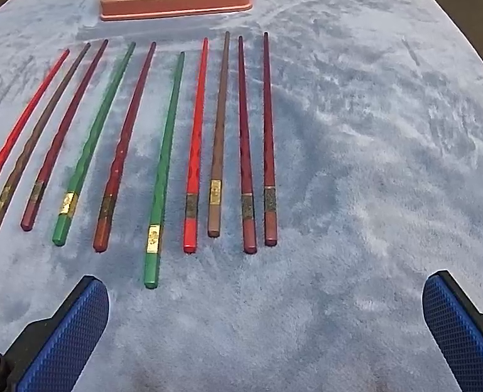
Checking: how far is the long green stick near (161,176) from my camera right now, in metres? 0.255 m
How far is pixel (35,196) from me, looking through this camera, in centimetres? 24.6 cm
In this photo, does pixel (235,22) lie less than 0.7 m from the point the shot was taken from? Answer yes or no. yes
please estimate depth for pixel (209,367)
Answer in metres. 0.182 m
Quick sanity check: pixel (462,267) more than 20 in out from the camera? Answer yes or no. no
